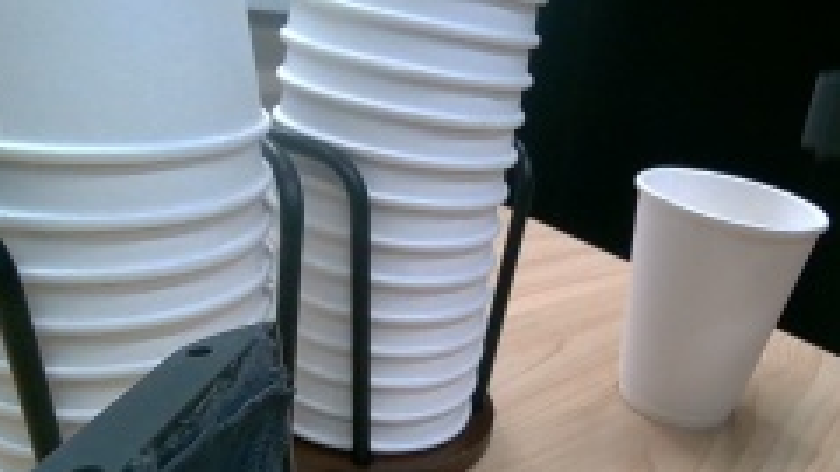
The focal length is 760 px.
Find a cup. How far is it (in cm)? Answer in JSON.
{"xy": [729, 232], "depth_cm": 31.5}
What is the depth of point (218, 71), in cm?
18.1
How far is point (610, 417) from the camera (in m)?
0.372
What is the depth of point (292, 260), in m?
0.225
